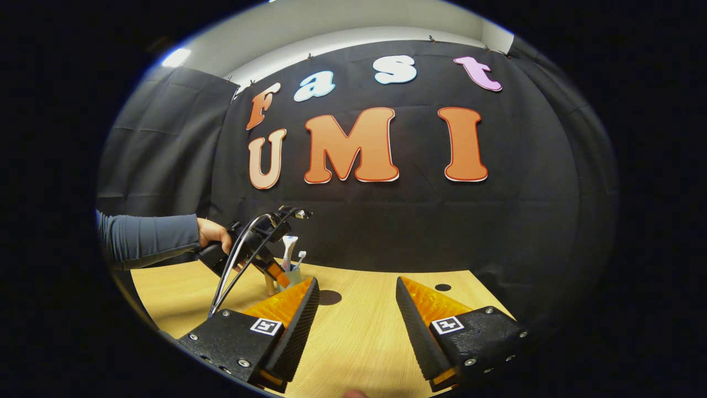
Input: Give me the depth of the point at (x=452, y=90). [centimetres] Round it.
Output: Roughly 44 centimetres.
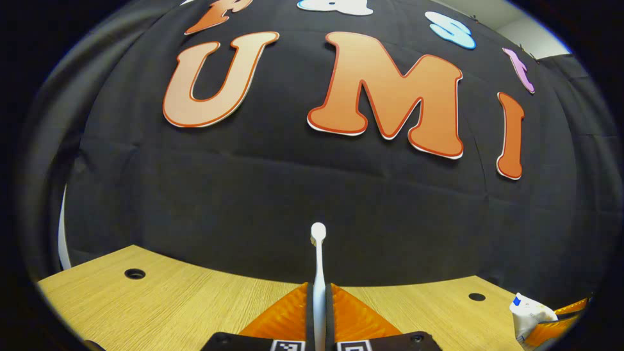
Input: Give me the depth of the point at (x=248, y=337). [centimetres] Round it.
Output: Roughly 5 centimetres.
